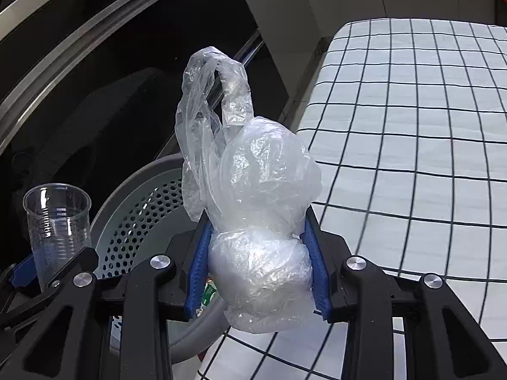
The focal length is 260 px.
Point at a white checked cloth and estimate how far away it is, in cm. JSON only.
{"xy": [450, 138], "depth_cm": 21.7}
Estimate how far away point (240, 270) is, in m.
0.09
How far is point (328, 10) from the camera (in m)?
1.07
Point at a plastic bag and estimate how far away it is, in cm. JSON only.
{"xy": [254, 177], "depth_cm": 10.1}
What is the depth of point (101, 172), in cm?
40.7
